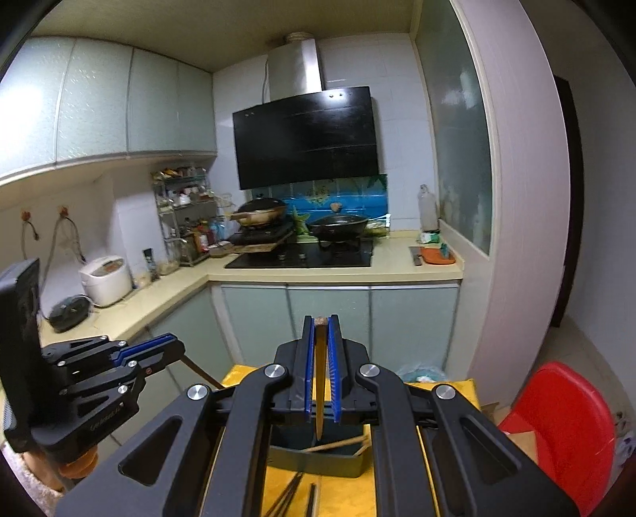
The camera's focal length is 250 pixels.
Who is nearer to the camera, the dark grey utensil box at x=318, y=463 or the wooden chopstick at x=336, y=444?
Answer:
the wooden chopstick
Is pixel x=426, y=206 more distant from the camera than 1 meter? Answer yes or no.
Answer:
yes
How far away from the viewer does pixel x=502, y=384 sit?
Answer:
0.681 meters
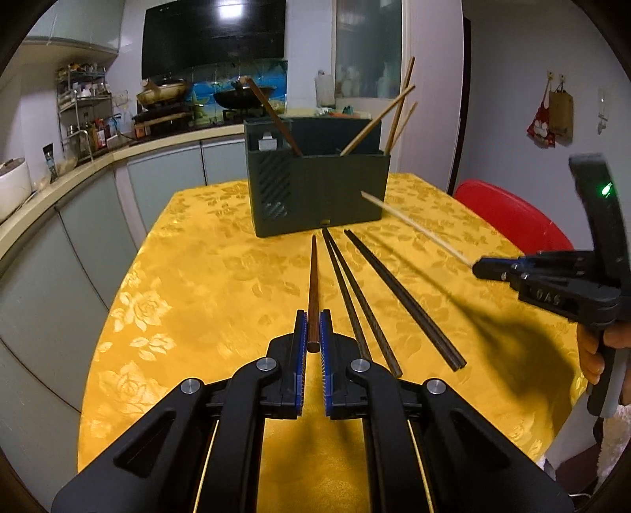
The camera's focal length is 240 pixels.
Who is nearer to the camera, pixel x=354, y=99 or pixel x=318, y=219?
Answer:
pixel x=318, y=219
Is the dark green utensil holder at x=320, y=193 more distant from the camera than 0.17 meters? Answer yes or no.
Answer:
yes
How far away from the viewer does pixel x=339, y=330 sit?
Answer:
0.217 meters
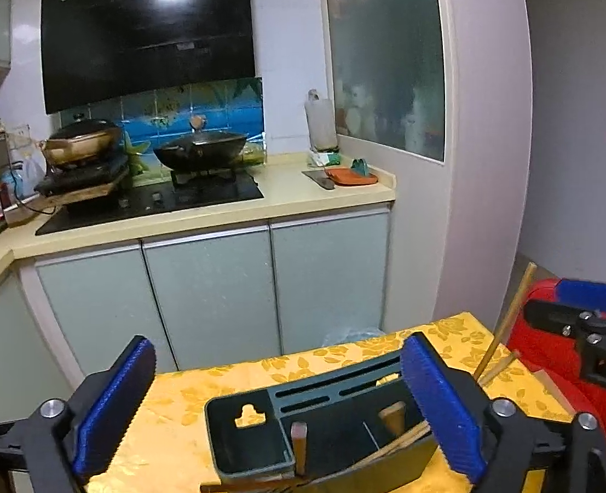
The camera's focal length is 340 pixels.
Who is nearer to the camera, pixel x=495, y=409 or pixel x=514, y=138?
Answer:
pixel x=495, y=409
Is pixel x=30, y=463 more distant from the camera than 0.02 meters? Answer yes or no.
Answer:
yes
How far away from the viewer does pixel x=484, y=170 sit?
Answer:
0.738 meters
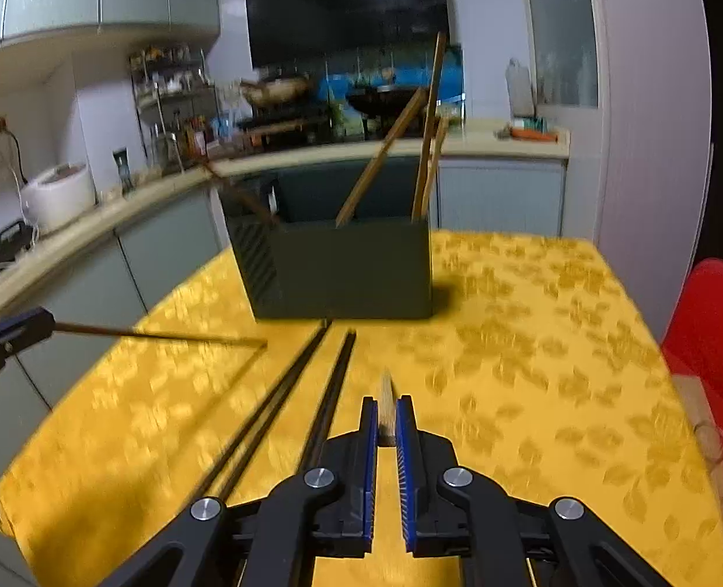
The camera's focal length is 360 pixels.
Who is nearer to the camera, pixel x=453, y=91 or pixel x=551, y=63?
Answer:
pixel x=551, y=63
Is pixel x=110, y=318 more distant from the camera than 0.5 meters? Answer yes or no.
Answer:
yes
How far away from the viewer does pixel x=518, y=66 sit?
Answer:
1.096 meters
